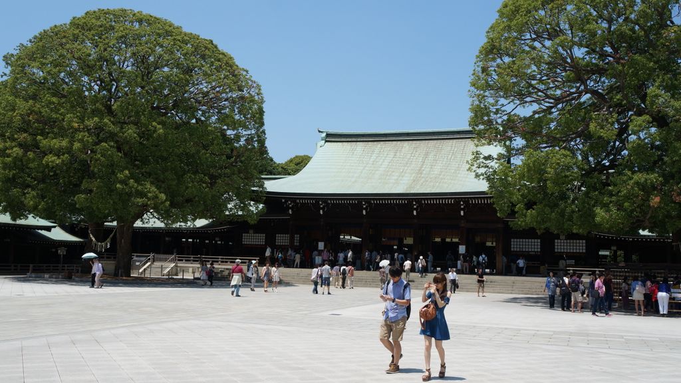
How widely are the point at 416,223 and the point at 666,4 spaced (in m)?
18.8

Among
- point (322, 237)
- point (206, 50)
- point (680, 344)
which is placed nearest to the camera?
point (680, 344)

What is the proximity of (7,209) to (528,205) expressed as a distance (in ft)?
87.4

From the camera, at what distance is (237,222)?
40.8 meters

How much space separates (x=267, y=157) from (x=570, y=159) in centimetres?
1845

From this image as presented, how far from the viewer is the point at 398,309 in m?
9.45

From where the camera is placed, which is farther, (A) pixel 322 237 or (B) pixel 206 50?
(A) pixel 322 237

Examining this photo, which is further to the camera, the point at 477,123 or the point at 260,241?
the point at 260,241

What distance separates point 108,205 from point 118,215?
1.38 meters

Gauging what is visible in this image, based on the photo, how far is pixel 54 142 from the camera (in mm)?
27562

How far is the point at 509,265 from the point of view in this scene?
1421 inches

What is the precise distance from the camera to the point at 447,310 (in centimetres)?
2061

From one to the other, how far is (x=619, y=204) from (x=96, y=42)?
24.9 metres

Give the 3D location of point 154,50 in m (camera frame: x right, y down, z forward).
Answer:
(-9.30, -7.04, 29.53)

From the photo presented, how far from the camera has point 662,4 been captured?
69.7 feet

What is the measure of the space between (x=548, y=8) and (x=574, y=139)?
523 centimetres

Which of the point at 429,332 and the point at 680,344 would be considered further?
the point at 680,344

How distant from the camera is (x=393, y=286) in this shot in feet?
31.6

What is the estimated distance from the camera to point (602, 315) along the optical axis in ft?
68.8

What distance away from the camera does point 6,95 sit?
29672mm

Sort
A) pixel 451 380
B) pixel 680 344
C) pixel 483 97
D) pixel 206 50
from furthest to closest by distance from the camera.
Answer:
pixel 206 50, pixel 483 97, pixel 680 344, pixel 451 380

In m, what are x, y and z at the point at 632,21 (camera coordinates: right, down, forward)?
(10.67, -6.22, 21.59)

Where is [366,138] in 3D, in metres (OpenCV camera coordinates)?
(1.95, -3.93, 43.88)
